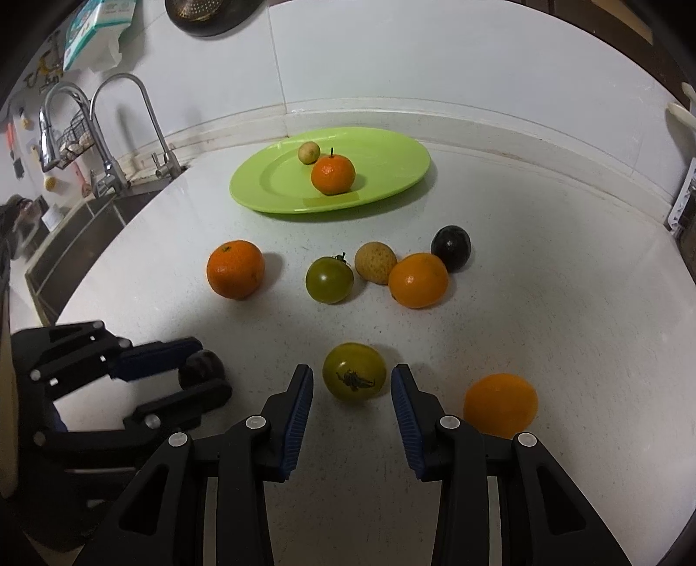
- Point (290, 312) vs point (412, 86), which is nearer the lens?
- point (290, 312)
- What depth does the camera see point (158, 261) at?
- approximately 21.5 cm
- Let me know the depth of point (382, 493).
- approximately 9.8 cm
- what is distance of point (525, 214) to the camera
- approximately 20.9 cm
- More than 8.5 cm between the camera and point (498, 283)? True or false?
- true
